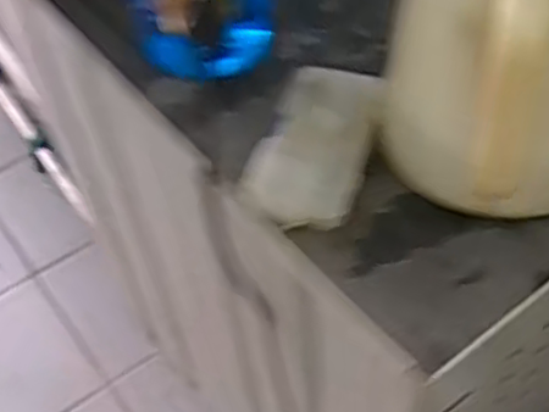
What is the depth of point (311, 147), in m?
0.587
